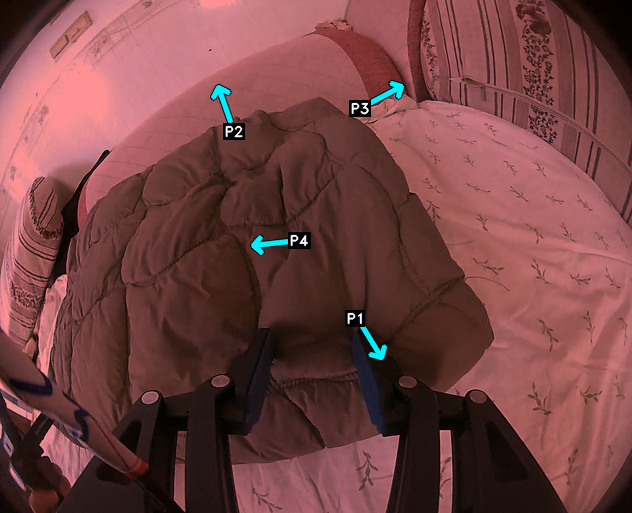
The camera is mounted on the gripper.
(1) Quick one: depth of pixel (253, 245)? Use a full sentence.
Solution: Measured from the camera, pixel (253, 245) is 131 millimetres away.
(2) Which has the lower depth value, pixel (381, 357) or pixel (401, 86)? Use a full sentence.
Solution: Between pixel (381, 357) and pixel (401, 86), the one closer to the camera is pixel (381, 357).
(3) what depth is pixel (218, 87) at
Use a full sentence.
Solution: Pixel (218, 87) sits 318 millimetres from the camera.
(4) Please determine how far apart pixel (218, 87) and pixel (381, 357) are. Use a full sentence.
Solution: The actual distance between pixel (218, 87) and pixel (381, 357) is close to 474 millimetres.
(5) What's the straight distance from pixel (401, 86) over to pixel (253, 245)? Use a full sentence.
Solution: Going straight from pixel (401, 86) to pixel (253, 245) covers 468 millimetres.
